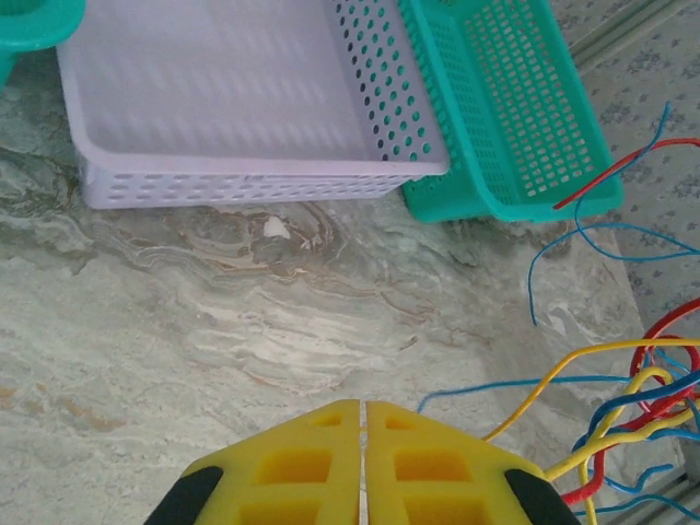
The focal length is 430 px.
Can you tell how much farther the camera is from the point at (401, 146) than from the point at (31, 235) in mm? The gap is 132 millimetres.
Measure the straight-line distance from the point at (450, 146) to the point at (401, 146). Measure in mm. Straight line: 51 millimetres.
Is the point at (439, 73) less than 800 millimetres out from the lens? yes
